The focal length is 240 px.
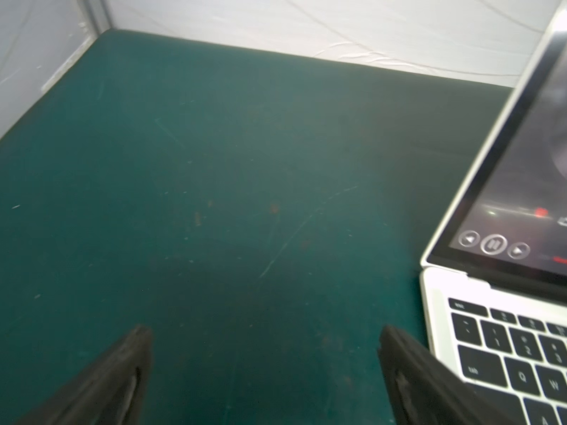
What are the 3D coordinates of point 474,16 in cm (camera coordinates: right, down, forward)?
(24.6, -23.9, 32.1)

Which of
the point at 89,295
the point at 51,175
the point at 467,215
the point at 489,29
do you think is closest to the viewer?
the point at 89,295

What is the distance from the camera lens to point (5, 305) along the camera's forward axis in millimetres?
133

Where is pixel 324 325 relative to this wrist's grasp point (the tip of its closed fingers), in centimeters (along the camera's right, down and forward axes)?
(3.3, 2.0, 6.1)

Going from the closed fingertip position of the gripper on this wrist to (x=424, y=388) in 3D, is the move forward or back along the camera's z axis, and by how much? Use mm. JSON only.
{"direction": "back", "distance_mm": 21}

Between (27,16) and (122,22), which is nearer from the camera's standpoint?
(27,16)

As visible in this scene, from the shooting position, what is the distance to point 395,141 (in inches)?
10.71

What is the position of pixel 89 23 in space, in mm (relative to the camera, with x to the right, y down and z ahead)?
(-290, -265, 327)

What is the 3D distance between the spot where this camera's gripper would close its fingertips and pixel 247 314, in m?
0.062

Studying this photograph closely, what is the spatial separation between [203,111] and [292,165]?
11.8 centimetres

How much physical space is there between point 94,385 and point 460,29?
1.577 feet

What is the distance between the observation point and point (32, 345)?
0.127m

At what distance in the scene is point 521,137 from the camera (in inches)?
5.65

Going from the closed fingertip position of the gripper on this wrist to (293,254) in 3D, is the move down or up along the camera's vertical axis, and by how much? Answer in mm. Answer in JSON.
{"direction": "up", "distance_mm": 19}

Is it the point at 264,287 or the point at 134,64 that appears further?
the point at 134,64

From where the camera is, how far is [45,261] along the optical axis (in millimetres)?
150

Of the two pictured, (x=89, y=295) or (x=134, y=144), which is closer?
(x=89, y=295)

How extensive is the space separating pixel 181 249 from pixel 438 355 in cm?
17.7

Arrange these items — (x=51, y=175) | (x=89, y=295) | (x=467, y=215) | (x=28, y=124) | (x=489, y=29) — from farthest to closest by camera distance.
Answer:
(x=489, y=29), (x=28, y=124), (x=51, y=175), (x=467, y=215), (x=89, y=295)

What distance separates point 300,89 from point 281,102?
0.128 ft

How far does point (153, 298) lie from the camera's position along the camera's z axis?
0.491ft

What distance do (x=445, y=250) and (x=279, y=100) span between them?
22.0 cm

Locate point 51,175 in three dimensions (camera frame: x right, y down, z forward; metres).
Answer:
(-0.196, -0.029, 0.186)

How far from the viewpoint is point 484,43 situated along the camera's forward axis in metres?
0.341

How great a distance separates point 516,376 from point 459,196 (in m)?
0.105

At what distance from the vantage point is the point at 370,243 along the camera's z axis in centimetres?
19.6

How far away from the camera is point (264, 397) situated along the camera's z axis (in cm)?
13.3
